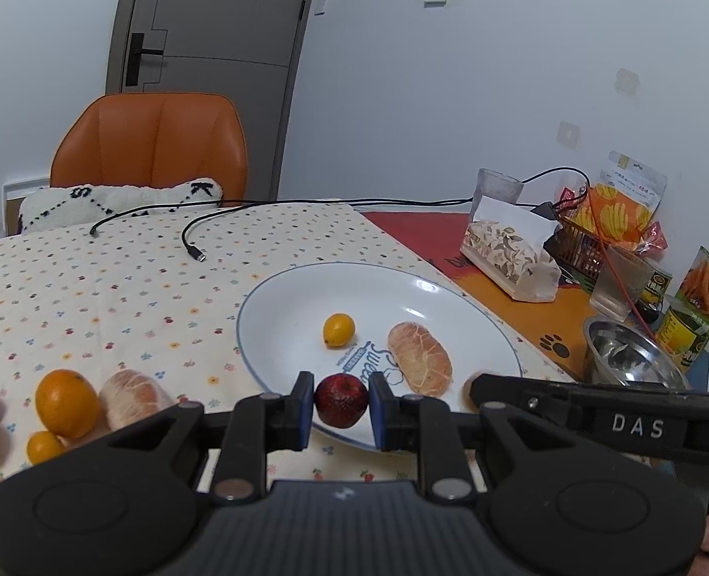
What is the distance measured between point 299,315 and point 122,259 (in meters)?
0.214

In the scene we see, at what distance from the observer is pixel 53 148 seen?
1096 millimetres

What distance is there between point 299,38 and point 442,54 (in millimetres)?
918

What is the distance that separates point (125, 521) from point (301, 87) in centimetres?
182.4

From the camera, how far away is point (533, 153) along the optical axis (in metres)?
0.794

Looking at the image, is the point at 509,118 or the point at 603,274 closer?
the point at 603,274

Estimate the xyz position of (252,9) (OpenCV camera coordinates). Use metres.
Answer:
(-0.452, -1.269, 1.287)

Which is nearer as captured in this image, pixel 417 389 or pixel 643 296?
pixel 417 389

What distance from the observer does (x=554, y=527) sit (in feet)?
0.141

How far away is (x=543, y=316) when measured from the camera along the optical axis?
42.6 cm

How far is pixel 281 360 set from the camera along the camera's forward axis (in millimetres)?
253

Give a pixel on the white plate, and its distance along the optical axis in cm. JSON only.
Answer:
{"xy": [297, 303], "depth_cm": 30.1}

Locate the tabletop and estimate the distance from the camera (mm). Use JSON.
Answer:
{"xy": [72, 299], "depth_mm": 266}

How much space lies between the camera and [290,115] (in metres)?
1.686

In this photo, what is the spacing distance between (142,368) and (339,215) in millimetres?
410

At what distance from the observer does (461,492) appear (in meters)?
0.057

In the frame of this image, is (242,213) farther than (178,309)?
Yes

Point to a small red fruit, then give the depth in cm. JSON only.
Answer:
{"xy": [342, 400], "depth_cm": 13.8}

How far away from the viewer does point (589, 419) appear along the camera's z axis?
106 mm

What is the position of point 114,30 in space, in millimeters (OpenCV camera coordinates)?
(-962, -1057, 992)
